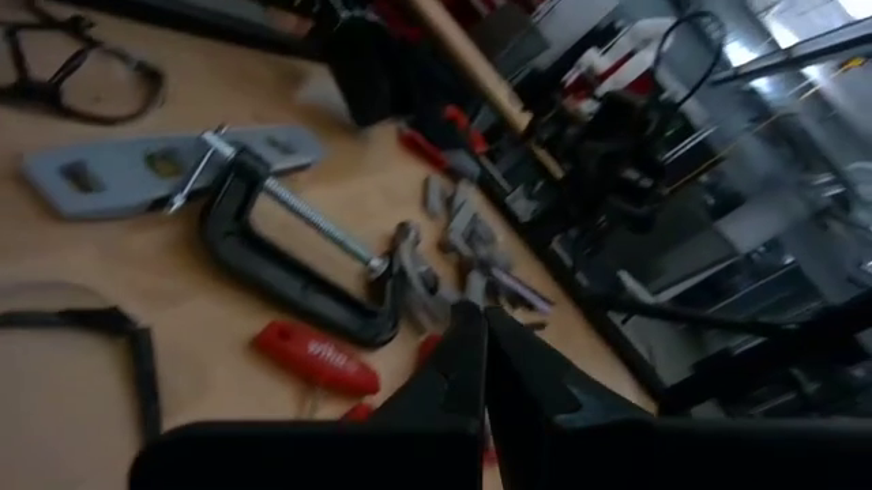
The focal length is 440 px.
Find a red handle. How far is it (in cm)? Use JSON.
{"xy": [307, 353], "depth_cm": 23.7}
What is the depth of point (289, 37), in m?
0.467
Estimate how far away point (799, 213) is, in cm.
370.1
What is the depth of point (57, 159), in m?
0.199
